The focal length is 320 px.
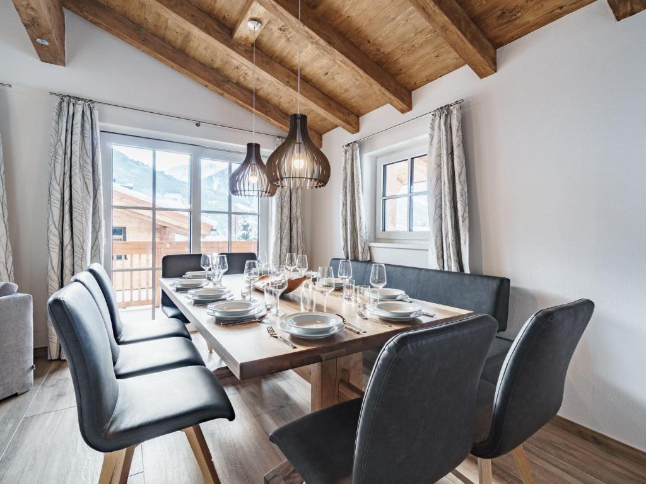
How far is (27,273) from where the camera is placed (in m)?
2.73

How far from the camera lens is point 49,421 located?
5.95 feet

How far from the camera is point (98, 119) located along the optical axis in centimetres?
286

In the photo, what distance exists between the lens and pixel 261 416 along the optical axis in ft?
6.29

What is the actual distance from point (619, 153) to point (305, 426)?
198cm

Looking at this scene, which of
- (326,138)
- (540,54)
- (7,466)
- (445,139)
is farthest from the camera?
(326,138)

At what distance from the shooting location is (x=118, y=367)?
5.00 ft

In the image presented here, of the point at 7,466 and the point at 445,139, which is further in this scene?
the point at 445,139

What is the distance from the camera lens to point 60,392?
7.04ft

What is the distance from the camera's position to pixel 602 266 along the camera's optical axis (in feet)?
5.59

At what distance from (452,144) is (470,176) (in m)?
0.26

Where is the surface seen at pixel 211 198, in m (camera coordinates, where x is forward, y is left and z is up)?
(3.61, 1.25, 0.49)

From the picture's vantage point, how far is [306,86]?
3057 millimetres

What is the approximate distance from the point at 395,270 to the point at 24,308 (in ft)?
8.60

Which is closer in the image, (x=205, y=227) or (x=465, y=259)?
(x=465, y=259)

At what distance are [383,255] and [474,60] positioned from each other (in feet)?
5.68

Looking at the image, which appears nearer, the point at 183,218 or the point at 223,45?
the point at 223,45

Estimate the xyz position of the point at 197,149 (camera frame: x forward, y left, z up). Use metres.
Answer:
(3.52, 1.37, 1.02)

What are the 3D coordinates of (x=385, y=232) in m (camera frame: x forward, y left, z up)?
(3.29, -0.64, 0.10)

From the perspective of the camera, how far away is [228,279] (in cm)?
246

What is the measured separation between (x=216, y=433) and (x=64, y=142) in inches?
103

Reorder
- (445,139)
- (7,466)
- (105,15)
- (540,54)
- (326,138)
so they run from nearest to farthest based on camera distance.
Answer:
(7,466)
(540,54)
(445,139)
(105,15)
(326,138)

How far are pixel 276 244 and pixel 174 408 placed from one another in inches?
105
